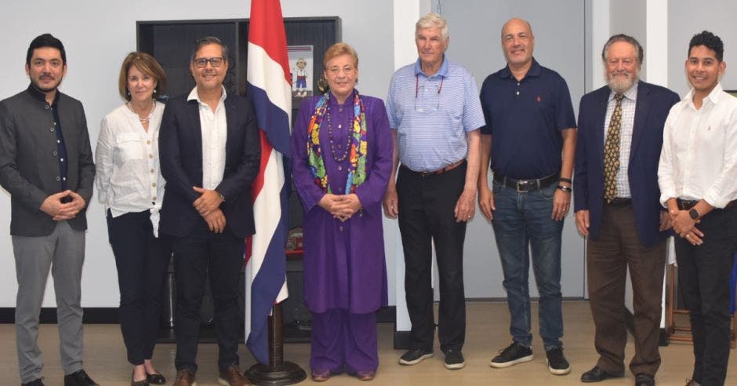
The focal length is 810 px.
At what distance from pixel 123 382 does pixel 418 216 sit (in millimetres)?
1763

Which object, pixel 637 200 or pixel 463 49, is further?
pixel 463 49

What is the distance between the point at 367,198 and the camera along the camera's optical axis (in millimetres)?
4000

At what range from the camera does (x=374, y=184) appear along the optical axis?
4031mm

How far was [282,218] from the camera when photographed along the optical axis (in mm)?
4113

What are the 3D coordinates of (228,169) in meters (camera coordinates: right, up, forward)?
(-0.68, 0.12, 3.93)

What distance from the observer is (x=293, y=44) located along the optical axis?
547 centimetres

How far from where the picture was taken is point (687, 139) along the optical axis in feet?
11.7

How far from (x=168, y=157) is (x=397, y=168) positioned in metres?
1.28

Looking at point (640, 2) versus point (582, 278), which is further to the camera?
point (582, 278)

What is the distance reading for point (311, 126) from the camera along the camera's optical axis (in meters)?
4.08

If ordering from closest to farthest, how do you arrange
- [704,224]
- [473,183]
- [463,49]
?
[704,224] → [473,183] → [463,49]

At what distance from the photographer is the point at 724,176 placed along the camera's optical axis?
134 inches

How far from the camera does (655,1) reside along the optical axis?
4.67m

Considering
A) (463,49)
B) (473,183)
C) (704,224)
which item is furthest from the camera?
(463,49)

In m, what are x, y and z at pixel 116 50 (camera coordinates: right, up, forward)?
(-1.75, 0.99, 5.59)

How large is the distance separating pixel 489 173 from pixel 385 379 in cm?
222

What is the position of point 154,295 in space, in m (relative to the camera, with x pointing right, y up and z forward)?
(-1.08, -0.51, 4.06)

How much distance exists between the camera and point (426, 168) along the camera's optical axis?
4184 mm

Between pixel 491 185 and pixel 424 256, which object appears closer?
pixel 424 256

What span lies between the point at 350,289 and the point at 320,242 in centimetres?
28

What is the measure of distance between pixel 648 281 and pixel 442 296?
3.52 ft

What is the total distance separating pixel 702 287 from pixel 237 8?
359 cm
